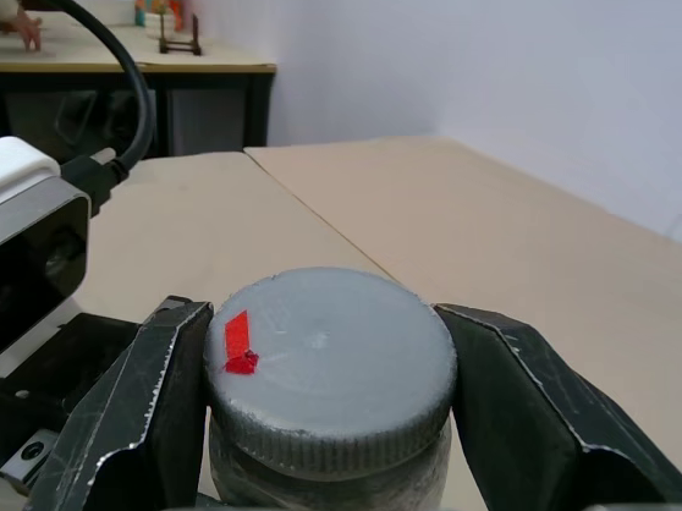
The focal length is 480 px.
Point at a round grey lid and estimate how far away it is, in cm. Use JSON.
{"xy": [333, 364], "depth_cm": 8.3}
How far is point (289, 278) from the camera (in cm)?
10.3
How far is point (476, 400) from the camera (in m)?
0.08
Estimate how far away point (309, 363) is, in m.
0.08
